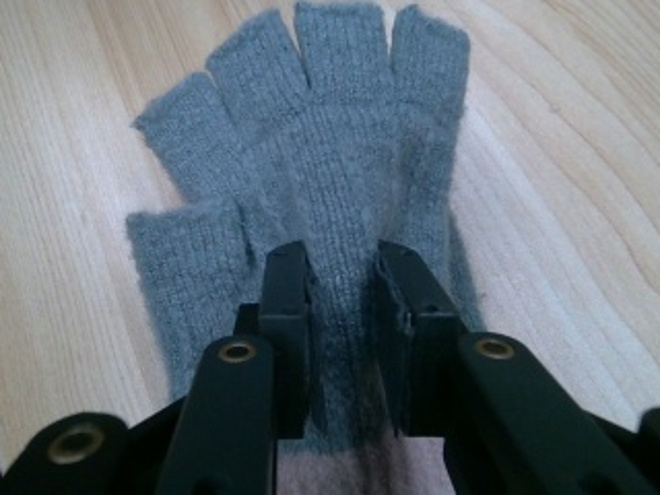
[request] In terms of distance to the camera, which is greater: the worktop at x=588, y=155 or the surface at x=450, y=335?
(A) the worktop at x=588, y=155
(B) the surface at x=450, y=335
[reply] A
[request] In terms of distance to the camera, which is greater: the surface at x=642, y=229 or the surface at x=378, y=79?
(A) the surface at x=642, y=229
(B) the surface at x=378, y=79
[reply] A
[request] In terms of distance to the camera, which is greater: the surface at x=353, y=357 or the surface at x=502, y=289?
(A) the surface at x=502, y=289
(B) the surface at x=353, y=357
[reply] A
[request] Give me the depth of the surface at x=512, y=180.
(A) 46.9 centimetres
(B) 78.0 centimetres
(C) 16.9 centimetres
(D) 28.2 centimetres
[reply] C
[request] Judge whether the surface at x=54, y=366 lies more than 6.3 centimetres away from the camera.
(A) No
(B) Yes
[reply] B
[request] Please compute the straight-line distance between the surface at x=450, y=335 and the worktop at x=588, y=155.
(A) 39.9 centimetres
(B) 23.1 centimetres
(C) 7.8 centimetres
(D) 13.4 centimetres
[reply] D
